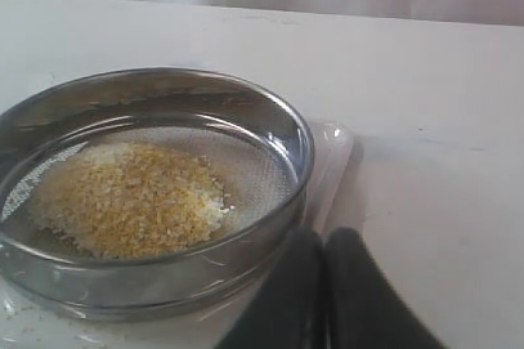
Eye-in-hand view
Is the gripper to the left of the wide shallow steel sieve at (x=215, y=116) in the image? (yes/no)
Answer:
No
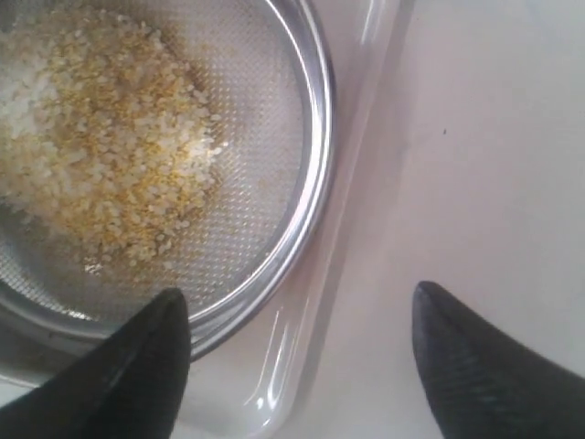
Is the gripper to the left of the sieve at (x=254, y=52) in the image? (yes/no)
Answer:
No
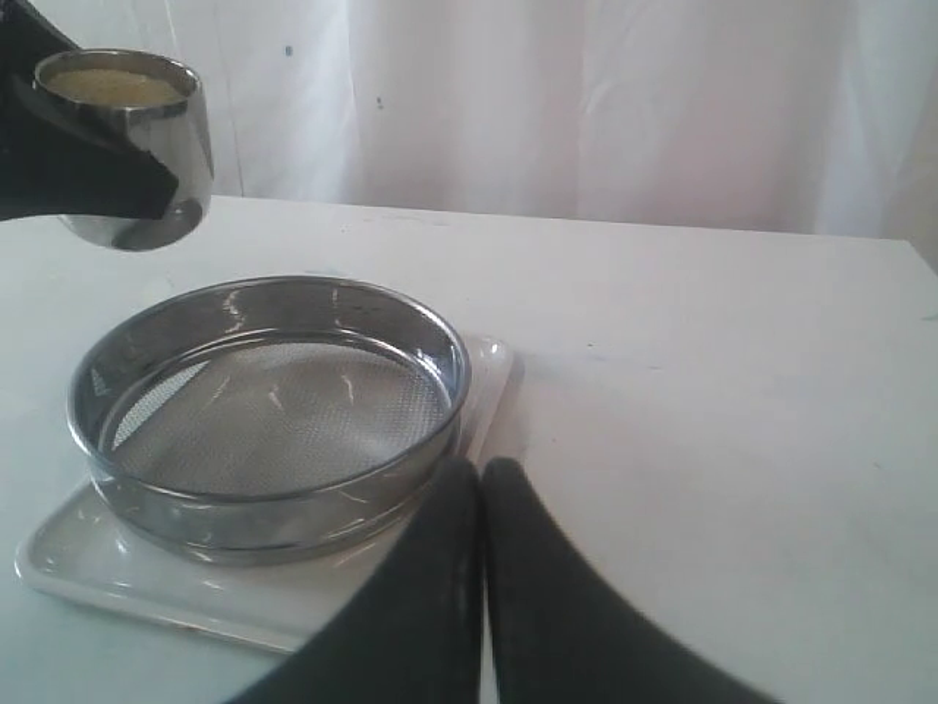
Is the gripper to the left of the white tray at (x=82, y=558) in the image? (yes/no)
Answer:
No
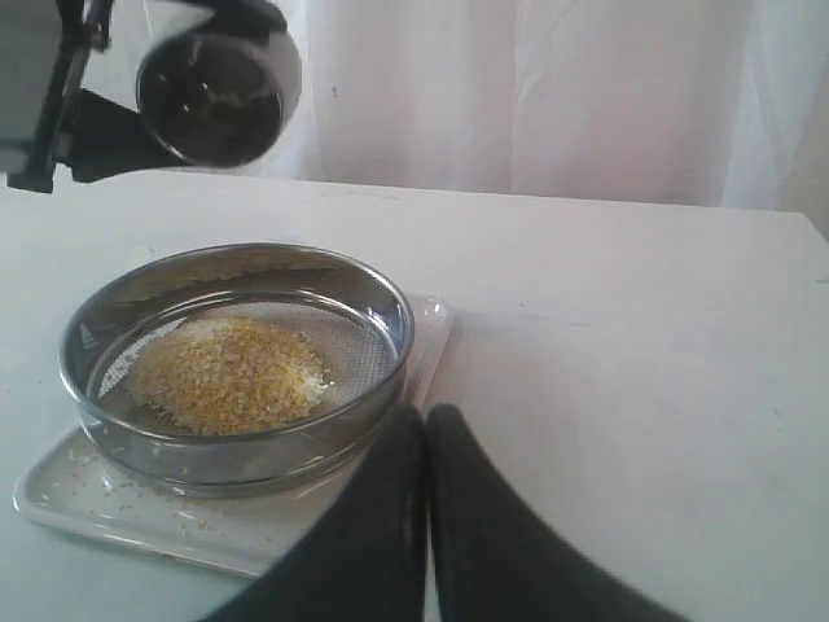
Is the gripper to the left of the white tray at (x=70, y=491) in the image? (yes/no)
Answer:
No
